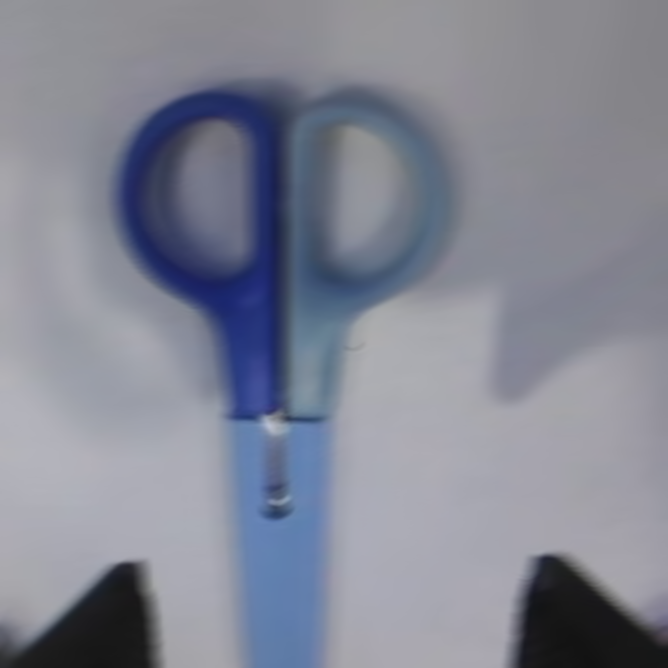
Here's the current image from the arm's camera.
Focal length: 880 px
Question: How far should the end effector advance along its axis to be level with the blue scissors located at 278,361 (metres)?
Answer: Around 0.043 metres to go.

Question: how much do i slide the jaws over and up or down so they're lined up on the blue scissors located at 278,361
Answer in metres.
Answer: Move 0.008 metres to the left and 0.016 metres up to align with the blue scissors located at 278,361.

